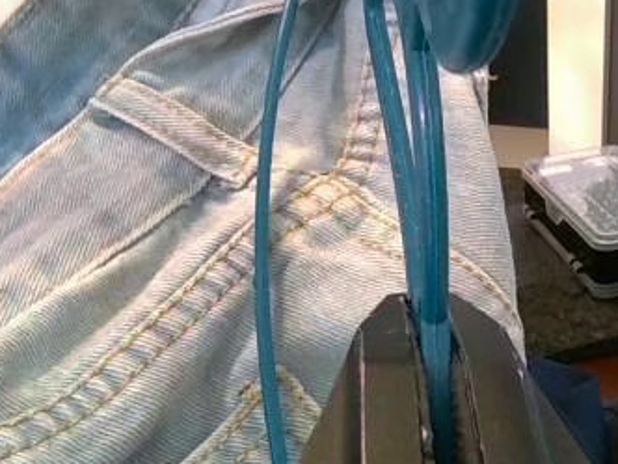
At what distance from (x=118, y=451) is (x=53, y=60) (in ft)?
0.346

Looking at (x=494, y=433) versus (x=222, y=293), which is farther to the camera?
(x=222, y=293)

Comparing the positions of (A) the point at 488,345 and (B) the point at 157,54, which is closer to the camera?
(A) the point at 488,345

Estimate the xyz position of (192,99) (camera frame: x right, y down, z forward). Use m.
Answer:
(-0.024, -0.028, 0.161)

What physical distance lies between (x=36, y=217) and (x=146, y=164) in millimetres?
31

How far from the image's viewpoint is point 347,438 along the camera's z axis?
76mm

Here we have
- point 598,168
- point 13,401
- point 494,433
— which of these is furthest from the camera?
point 598,168

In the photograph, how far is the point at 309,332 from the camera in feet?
0.431

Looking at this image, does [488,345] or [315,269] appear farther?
[315,269]

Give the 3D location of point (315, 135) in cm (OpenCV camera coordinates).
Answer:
(0.1, -1.9, 15.2)

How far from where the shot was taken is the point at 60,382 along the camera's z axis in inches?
4.94

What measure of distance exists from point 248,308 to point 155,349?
0.018 meters

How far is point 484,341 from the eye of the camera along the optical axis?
8.6 cm

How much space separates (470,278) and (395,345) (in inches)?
2.10

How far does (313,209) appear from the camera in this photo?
14.4cm

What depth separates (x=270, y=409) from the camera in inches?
4.93

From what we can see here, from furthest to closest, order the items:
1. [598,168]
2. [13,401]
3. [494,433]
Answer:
[598,168] → [13,401] → [494,433]

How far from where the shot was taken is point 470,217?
0.471 feet

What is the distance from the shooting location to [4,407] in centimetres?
12.1

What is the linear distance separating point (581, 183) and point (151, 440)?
469mm

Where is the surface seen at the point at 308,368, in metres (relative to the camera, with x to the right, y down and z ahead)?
(0.000, 0.023, 0.129)

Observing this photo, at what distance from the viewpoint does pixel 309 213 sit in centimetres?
14.3

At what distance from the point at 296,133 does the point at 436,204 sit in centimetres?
6.7
